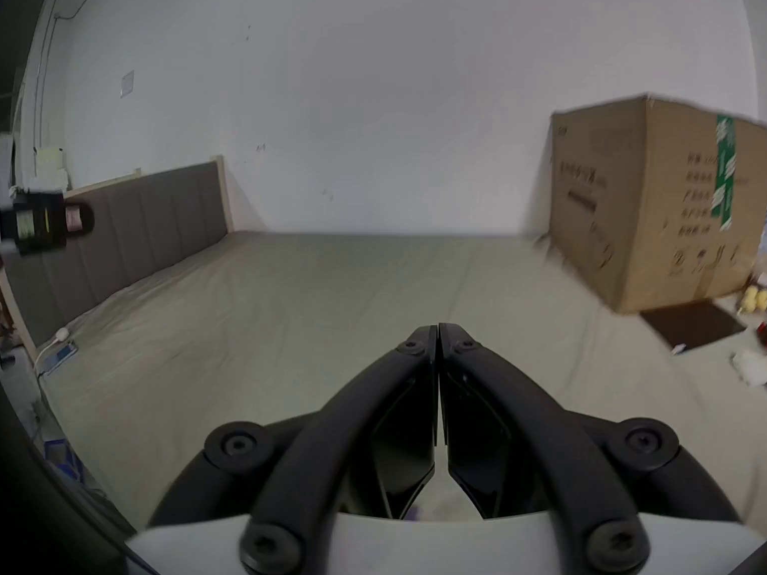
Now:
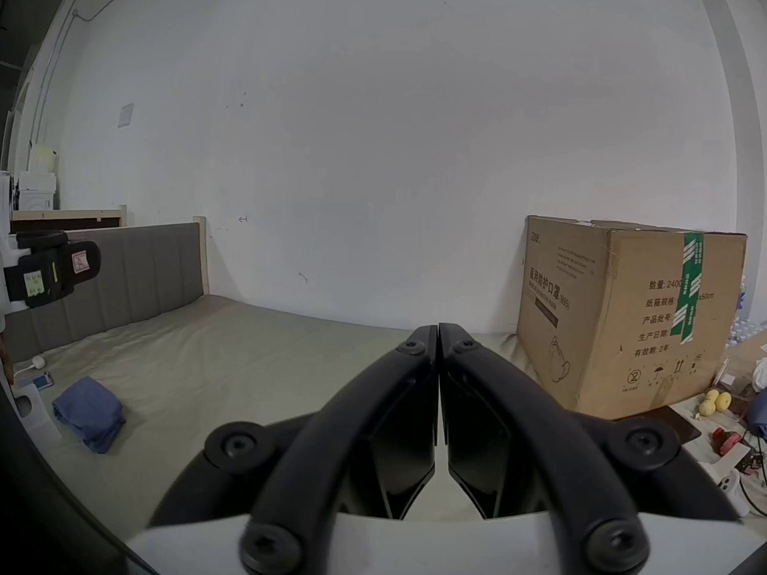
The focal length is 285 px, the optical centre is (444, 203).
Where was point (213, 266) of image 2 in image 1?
[235, 202]
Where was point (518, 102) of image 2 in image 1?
[534, 0]
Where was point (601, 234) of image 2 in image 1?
[635, 103]
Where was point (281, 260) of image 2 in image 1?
[304, 181]
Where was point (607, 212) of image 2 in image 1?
hidden
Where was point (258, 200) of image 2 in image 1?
[274, 125]
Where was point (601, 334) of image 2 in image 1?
[645, 206]
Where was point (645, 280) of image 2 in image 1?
[684, 152]
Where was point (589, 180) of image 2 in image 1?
[612, 78]
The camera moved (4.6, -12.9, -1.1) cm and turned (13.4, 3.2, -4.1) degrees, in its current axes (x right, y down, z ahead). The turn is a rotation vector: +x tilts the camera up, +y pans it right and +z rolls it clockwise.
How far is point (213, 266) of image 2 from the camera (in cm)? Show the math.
Same point in image 1: (235, 202)
Lens distortion: too large to triangulate
Depth ≈ 110.5 cm
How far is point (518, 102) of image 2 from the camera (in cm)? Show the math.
Same point in image 1: (534, 0)
Lens distortion: too large to triangulate
Depth ≈ 111.2 cm
